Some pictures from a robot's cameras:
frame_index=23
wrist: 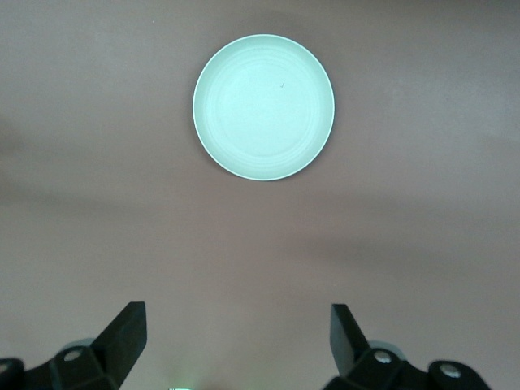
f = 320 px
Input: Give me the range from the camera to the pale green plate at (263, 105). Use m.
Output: 0.521 m
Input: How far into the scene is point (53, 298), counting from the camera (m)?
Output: 0.618 m
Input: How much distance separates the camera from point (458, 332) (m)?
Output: 0.632 m
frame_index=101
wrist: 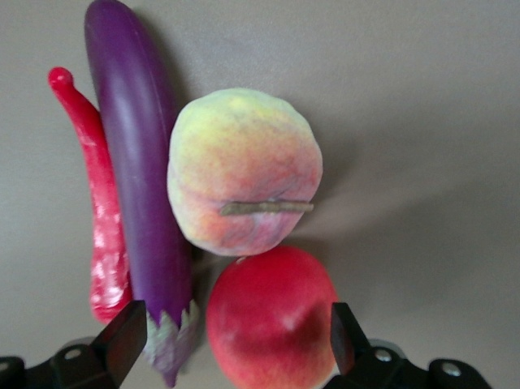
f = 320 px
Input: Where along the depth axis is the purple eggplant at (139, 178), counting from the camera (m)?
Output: 0.164 m
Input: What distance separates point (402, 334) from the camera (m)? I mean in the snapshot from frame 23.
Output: 0.635 m
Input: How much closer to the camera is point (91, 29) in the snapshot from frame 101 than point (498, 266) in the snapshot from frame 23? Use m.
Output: 0.435 m
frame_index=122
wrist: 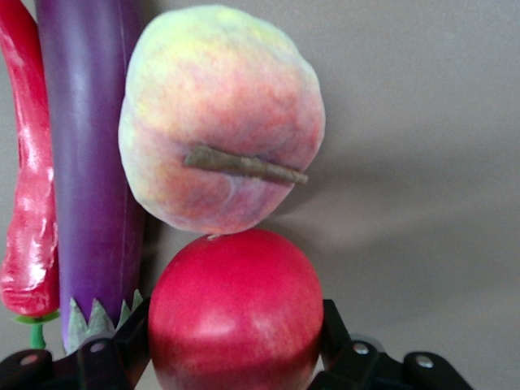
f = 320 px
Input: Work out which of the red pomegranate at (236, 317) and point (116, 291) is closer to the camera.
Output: The red pomegranate at (236, 317)
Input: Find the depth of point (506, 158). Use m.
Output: 0.160 m
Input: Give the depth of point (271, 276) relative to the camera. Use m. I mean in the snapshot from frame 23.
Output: 0.604 m
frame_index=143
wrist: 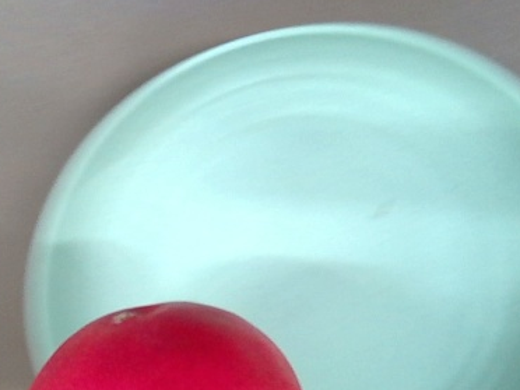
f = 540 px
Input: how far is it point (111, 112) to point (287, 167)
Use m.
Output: 0.075 m
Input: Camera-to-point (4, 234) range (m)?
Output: 0.229 m
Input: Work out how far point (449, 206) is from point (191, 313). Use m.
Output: 0.143 m
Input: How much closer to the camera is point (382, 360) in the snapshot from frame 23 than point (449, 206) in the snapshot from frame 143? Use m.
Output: 0.130 m
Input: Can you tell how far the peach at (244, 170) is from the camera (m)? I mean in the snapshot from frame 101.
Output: 0.122 m
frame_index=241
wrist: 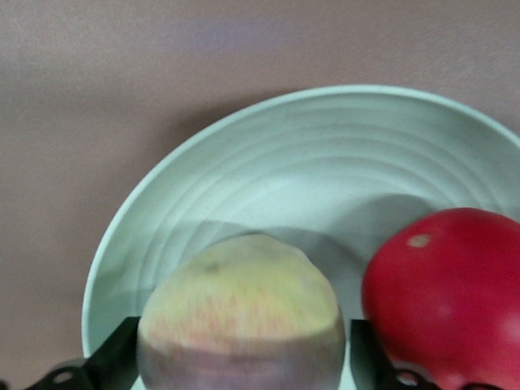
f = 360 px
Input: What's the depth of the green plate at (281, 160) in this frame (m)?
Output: 0.157 m
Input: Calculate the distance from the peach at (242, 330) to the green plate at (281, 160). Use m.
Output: 0.074 m
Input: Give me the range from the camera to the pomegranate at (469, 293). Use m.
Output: 0.107 m
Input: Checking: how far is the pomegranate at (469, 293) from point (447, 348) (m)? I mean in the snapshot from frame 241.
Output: 0.019 m
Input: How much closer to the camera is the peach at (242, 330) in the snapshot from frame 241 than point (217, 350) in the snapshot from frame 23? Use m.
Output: 0.533 m
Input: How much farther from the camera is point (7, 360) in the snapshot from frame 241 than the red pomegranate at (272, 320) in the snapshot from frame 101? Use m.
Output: 0.041 m
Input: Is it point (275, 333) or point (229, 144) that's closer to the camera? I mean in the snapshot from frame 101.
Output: Point (229, 144)
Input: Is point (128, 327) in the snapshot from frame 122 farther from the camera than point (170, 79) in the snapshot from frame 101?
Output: No
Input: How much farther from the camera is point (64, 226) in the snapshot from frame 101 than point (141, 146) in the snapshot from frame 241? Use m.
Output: 0.065 m
